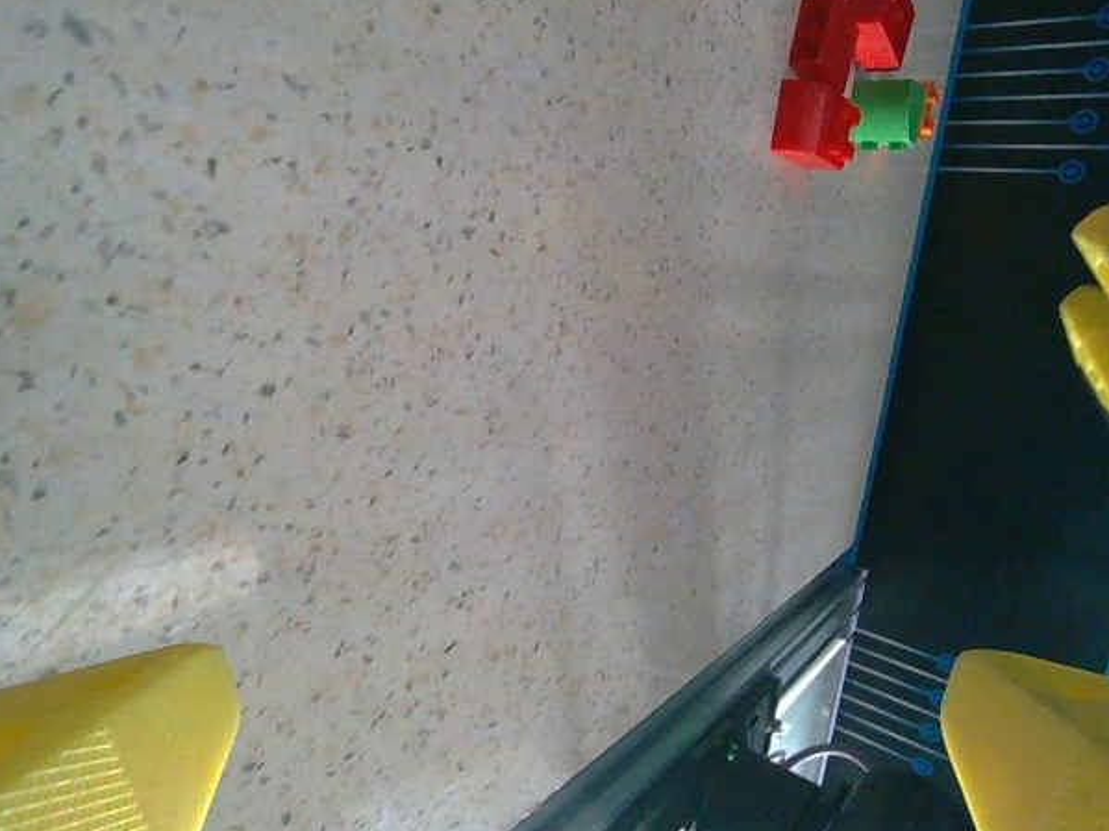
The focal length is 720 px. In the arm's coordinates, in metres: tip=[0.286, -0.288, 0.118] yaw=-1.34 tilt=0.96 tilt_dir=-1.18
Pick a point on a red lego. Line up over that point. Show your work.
Red lego: at (819, 117)
Spot straight below the gripper: (185, 484)
Offset right in the image ~ 0.292 m
Offset up in the image ~ 0.083 m
Image right, in the arm's axes = (cos(yaw), sin(yaw)) = (cos(-1.34), sin(-1.34)) = (0.229, -0.973)
Image up, in the arm's axes = (-sin(yaw), cos(yaw)) = (0.973, 0.229)
Move = offset right * image right + offset up * image up = 0.292 * (0.229, -0.973) + 0.083 * (0.973, 0.229) = (0.148, -0.265) m
New position = tip + move = (0.286, -0.288) + (0.148, -0.265) = (0.434, -0.553) m
Length of the move = sqrt(0.148**2 + (-0.265)**2) = 0.304 m
Lined up before moving (within 0.02 m)? 0.304 >= 0.02, so no
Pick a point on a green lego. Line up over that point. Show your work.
Green lego: at (893, 106)
Spot straight below the gripper: (185, 484)
Offset right in the image ~ 0.375 m
Offset up in the image ~ 0.092 m
Image right, in the arm's axes = (cos(yaw), sin(yaw)) = (cos(-1.34), sin(-1.34)) = (0.229, -0.973)
Image up, in the arm's axes = (-sin(yaw), cos(yaw)) = (0.973, 0.229)
Move = offset right * image right + offset up * image up = 0.375 * (0.229, -0.973) + 0.092 * (0.973, 0.229) = (0.175, -0.344) m
New position = tip + move = (0.286, -0.288) + (0.175, -0.344) = (0.461, -0.632) m
Length of the move = sqrt(0.175**2 + (-0.344)**2) = 0.386 m
Lined up before moving (within 0.02 m)? 0.386 >= 0.02, so no
